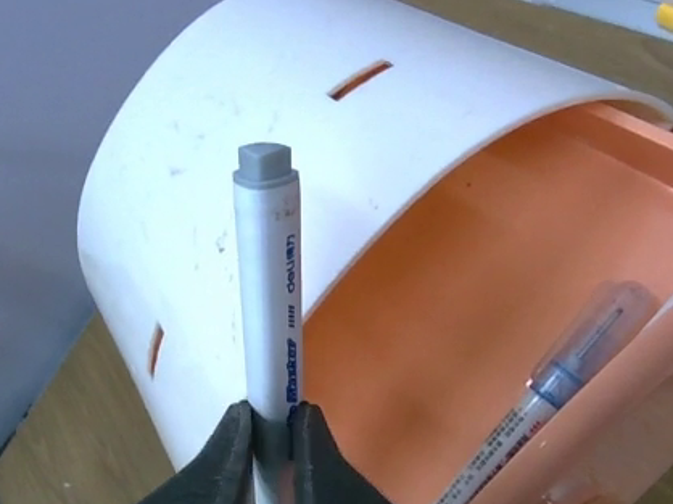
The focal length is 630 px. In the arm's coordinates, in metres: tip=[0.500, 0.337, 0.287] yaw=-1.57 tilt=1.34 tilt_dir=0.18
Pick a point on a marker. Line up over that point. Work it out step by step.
Marker: at (264, 177)
Where the gripper would land: (436, 473)
Gap right in the image ≈ 0.030 m, after correcting for the viewing angle (in raw pixels, the point is left of the landing spot)
Gap up in the image ≈ 0.029 m
Image right, in the arm's axes = (cos(yaw), sin(yaw)) = (cos(-1.57), sin(-1.57)) = (0.001, -1.000)
Image up, in the arm's axes = (-sin(yaw), cos(yaw)) = (1.000, 0.001)
Move = gap right × image right + gap up × image up = 0.030 × (0.001, -1.000) + 0.029 × (1.000, 0.001) = (0.029, -0.030) m
Goal = tip + move = (0.500, 0.337) + (0.029, -0.030) = (0.529, 0.307) m
Distance to move = √(0.029² + (-0.030)²) = 0.042 m
Lined up already (within 0.02 m)? 0.042 ≥ 0.02, so no
